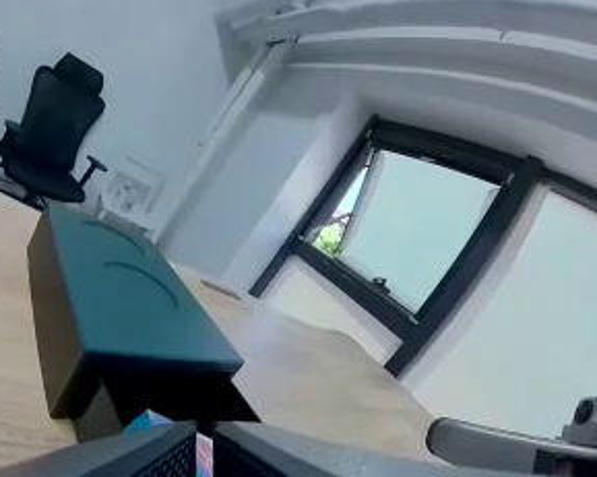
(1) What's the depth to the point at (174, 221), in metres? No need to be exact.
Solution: About 2.36 metres.
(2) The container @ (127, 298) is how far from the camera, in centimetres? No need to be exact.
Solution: About 22 centimetres.
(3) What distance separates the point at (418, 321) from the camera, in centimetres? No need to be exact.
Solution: About 132 centimetres.
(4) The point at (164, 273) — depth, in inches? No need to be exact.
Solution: About 13 inches.
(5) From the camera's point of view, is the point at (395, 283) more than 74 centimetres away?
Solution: Yes.
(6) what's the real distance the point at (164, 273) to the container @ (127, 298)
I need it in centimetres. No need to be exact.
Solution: About 10 centimetres.
